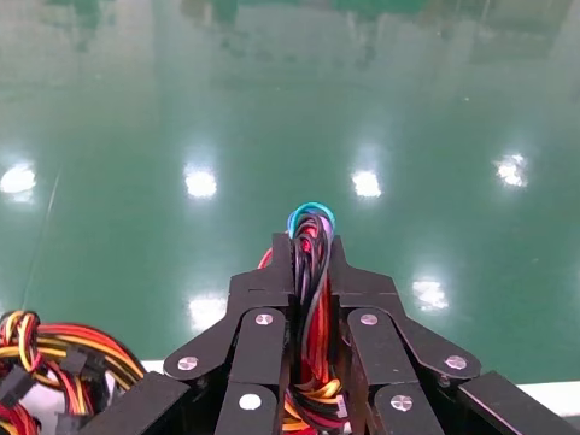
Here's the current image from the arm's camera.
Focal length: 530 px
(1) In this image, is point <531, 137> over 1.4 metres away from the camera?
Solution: yep
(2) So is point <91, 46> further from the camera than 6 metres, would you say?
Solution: nope
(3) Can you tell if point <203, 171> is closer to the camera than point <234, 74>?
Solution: yep
